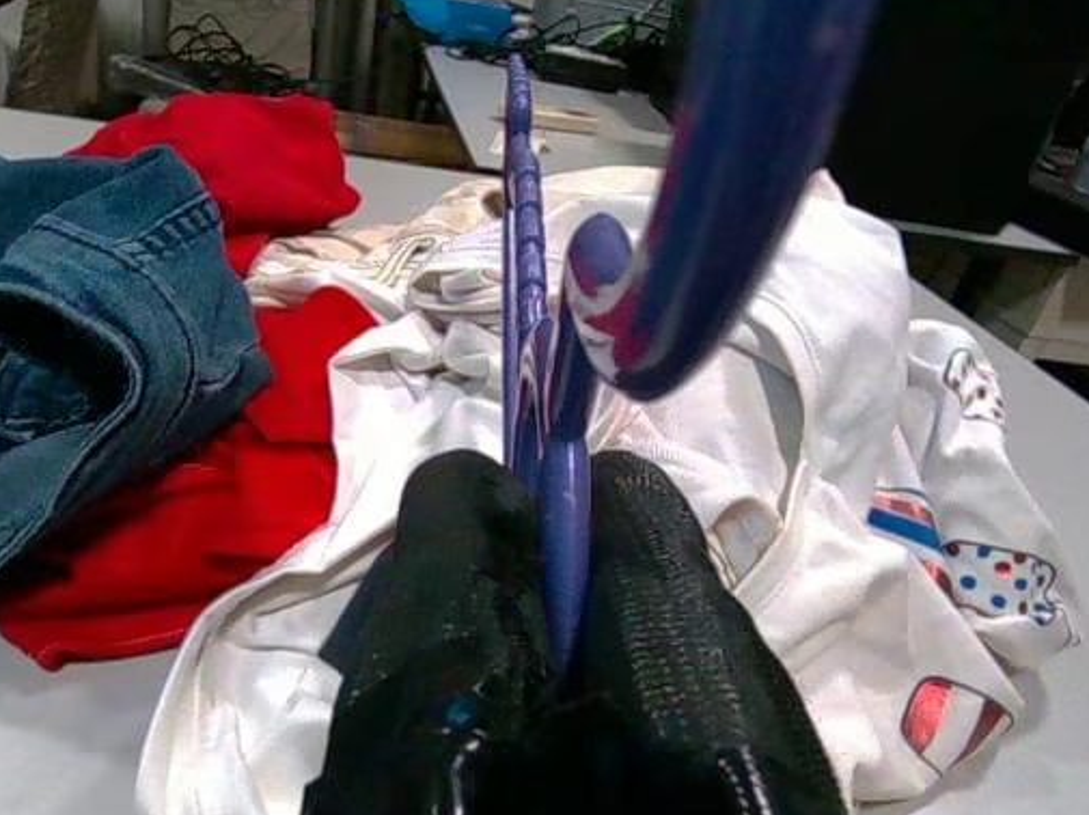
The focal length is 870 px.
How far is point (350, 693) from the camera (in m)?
0.064
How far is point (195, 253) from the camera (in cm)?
27.7
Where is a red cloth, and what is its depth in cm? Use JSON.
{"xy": [128, 572], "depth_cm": 25.9}
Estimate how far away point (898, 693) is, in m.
0.269
